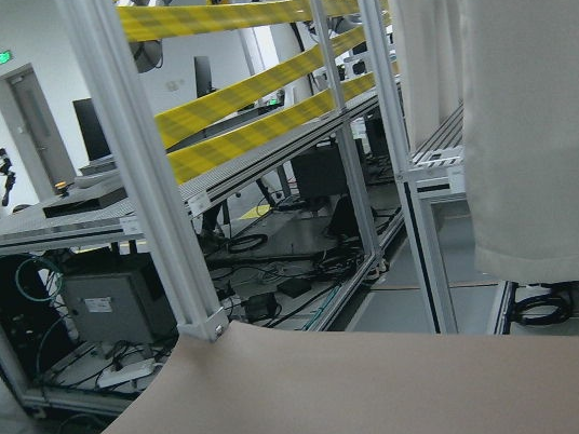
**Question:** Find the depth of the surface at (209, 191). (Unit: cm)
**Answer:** Looks like 144.2 cm.

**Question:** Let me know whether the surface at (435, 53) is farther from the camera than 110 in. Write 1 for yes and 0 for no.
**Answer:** 0

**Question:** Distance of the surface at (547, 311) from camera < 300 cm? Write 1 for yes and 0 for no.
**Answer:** 1

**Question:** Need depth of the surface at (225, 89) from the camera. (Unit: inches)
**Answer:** Roughly 65.0 in from the viewpoint.

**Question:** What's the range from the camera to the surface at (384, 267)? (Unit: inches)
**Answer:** Roughly 97.1 in from the viewpoint.

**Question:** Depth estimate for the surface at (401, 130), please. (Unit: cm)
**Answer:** 94.7 cm, roughly.

